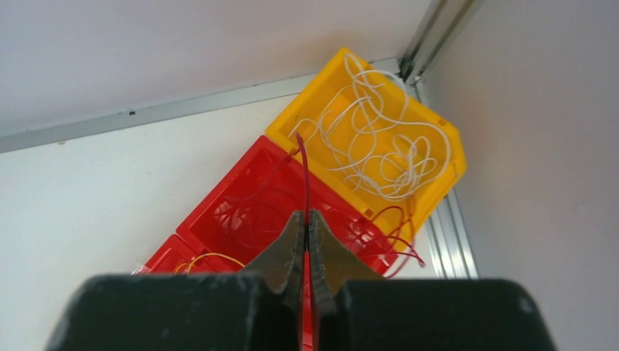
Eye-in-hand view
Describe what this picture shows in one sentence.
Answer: A dark gripper holds a red cable above red and yellow bins containing loose cables, on a white surface edged by metal rails.
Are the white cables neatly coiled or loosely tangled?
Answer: Loosely tangled
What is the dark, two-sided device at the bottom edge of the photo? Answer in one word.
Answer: Gripper
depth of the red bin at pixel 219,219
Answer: 32.0 cm
